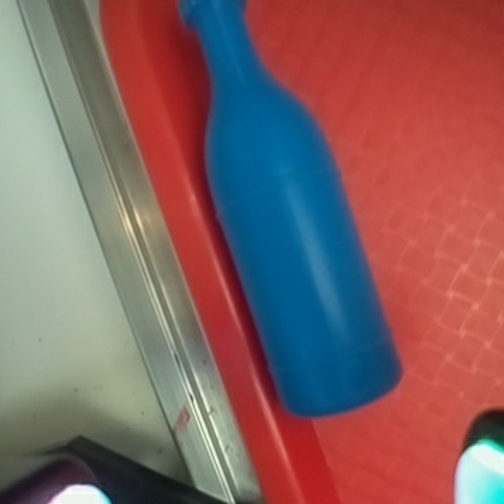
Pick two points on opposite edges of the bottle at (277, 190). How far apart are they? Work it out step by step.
Actual size ≈ 3.2 cm
Endpoints: (216, 211), (338, 171)
Apparent size = √((338 - 216)² + (211 - 171)²) = 128 px
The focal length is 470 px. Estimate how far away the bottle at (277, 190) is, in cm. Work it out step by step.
Distance from the camera = focal length × actual size / apparent size = 470 × 3.2 / 128 = 11.8 cm
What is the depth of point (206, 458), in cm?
13.5
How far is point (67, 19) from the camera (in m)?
0.133
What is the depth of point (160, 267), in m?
0.133
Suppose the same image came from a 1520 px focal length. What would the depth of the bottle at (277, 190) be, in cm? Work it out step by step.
Distance from the camera = focal length × actual size / apparent size = 1520 × 3.2 / 128 = 38.0 cm
